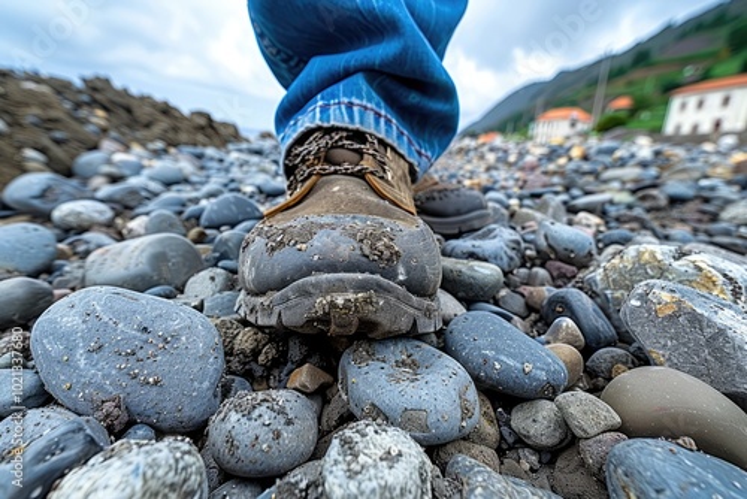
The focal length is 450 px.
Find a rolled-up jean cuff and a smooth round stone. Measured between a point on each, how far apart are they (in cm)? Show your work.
Rolled-up jean cuff: pixel (356, 123), depth ≈ 41.2 cm
Smooth round stone: pixel (130, 357), depth ≈ 25.2 cm
Gap across the image ≈ 21.4 cm
Depth gap = 41.2 − 25.2 = 16.0 cm
Total distance = √(gap across the image² + depth gap²) = √(21.4² + 16.0²) = 26.7 cm
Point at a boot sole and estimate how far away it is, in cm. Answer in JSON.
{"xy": [344, 307], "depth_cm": 24.8}
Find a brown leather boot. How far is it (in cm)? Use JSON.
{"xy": [342, 245], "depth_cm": 27.6}
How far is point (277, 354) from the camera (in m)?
0.30
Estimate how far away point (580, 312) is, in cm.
35.6
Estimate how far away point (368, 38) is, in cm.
45.0
